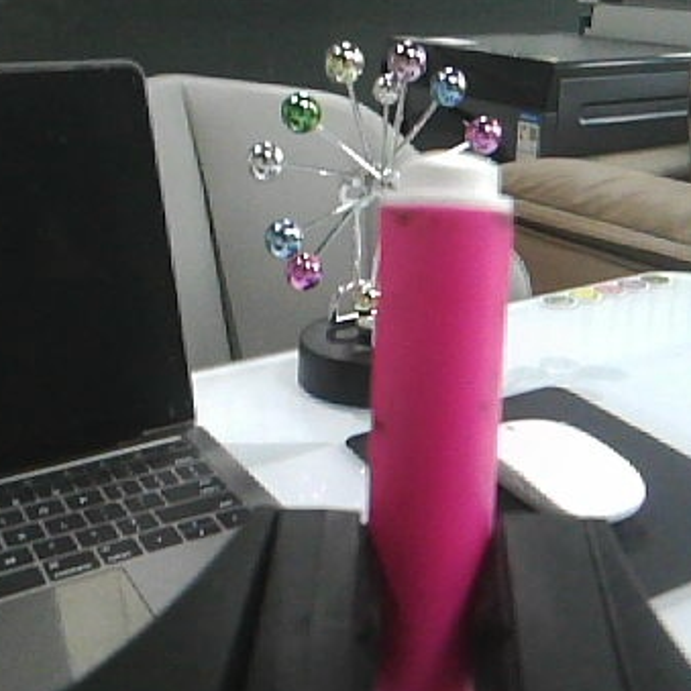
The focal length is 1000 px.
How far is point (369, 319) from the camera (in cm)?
64.7
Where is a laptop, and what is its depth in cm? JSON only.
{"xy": [3, 490], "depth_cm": 51.1}
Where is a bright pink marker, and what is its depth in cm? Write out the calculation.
Pixel: (447, 223)
Opposite edges: (369, 522), (491, 529)
Span in pixels = sqrt((491 - 369)^2 + (529 - 522)^2) = 122 px
True span ≈ 1.3 cm
Distance from the camera = focal length * true span / span in pixels = 1000 * 1.3 / 122 = 10.7 cm
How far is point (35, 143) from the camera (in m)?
0.51
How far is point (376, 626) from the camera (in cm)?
10.1
